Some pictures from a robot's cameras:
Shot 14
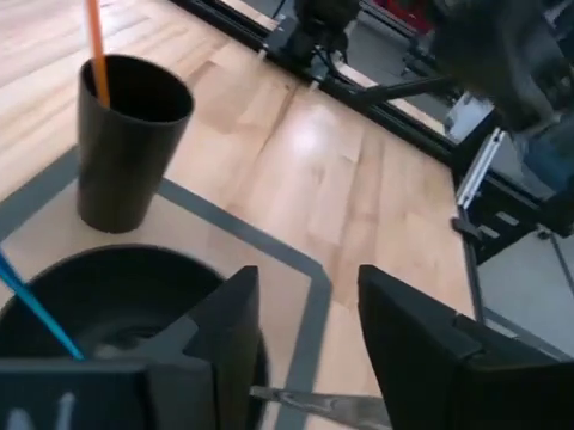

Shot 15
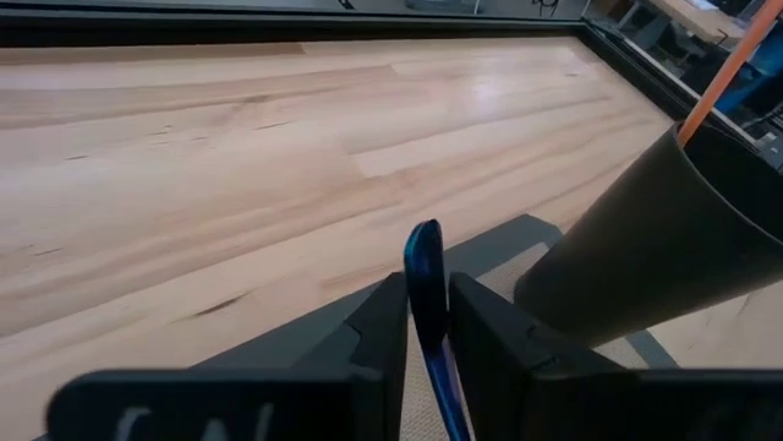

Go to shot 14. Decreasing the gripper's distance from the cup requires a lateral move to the left.
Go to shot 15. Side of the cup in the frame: right.
